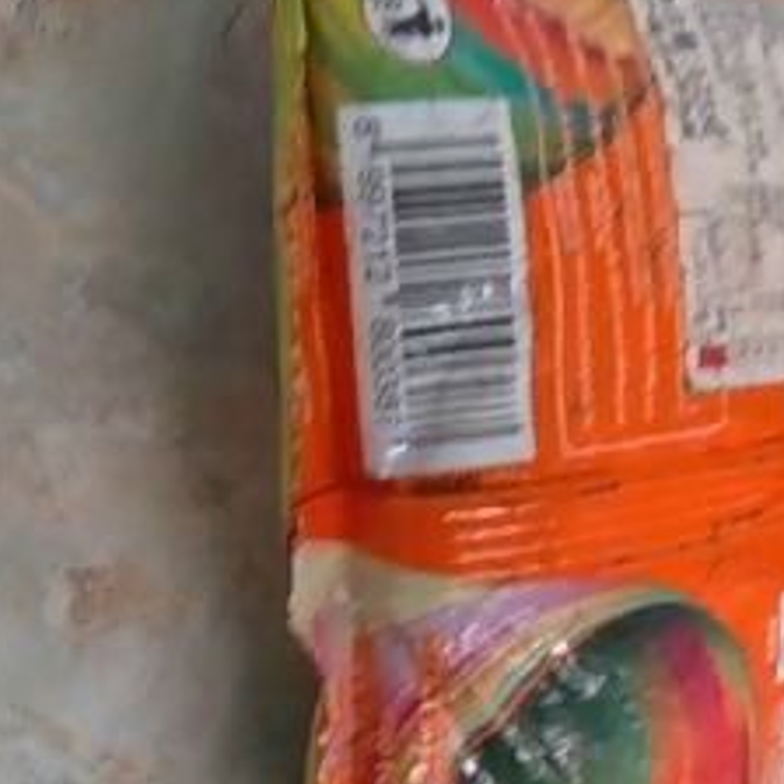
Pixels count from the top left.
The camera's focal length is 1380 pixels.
Which of the barcode near <428, 166> and the packet near <687, 582> is at the greater distance from the camera? Use a full sentence. Out of the barcode near <428, 166> and the packet near <687, 582>, the one further from the camera is the packet.
Please estimate the real-world length of the barcode near <428, 166>, taking its longest visible dimension. Tell me briefly. Lengthwise, the barcode near <428, 166> comes in at around 36mm.
will need to grip the barcode near <428, 166>, how wide is it
Tell me briefly. The width of the barcode near <428, 166> is 17mm.
